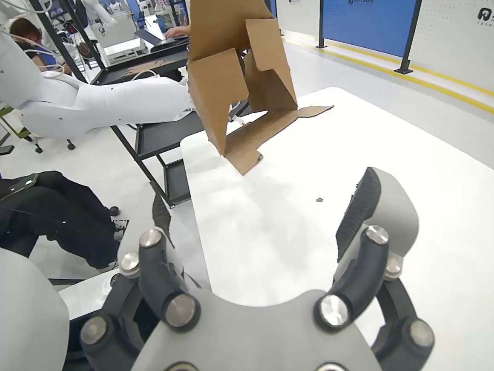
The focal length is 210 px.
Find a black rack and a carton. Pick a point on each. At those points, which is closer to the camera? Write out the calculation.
Black rack: at (158, 138), depth ≈ 105.3 cm
Carton: at (231, 19), depth ≈ 16.0 cm
Depths: 16.0 < 105.3
Closer to the camera: carton
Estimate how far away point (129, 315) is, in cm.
7.2
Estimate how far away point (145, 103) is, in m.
0.387
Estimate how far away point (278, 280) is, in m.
0.318
